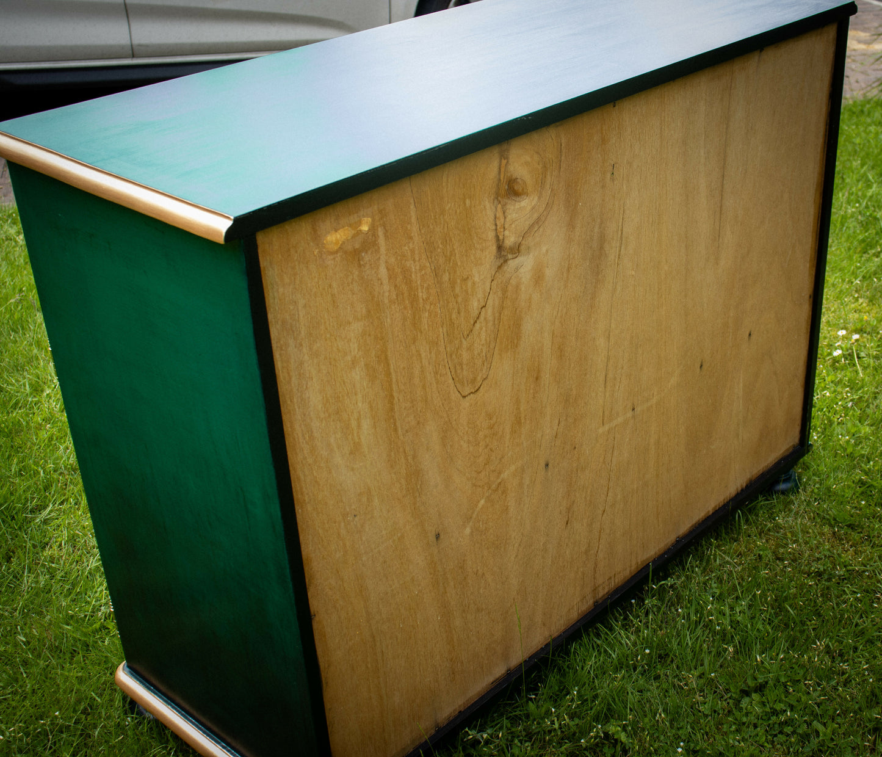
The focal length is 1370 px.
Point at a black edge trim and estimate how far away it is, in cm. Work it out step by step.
Position in the image: (824, 229)
Endpoints: (804, 444), (842, 20)
Size in the image = √((842 - 804)² + (444 - 20)²) = 426 px
Real size ≈ 63.0 cm
Distance = focal length × real size / size in the image = 1370 × 63.0 / 426 = 202.6 cm
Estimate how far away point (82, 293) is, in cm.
151.8
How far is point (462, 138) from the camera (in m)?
1.41
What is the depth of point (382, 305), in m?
1.43
